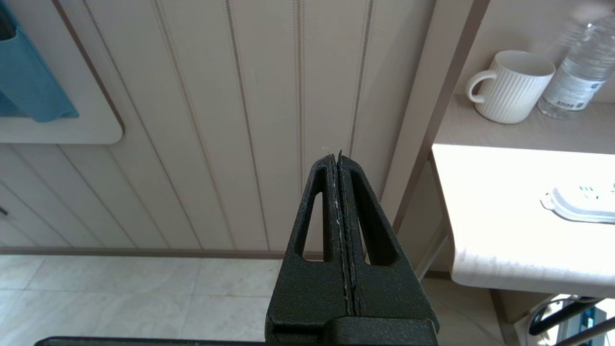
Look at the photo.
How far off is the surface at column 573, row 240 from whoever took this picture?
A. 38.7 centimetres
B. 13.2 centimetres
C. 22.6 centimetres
A.
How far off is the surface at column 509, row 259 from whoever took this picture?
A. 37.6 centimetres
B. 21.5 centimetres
A.
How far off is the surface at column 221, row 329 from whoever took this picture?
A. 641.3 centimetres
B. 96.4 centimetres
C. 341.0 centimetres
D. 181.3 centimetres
B.
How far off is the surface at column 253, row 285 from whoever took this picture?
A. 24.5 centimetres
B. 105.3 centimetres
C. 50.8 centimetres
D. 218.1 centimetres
B.
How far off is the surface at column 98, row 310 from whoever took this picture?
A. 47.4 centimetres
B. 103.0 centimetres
B.
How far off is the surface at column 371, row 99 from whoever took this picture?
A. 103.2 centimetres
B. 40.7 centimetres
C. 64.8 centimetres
C.
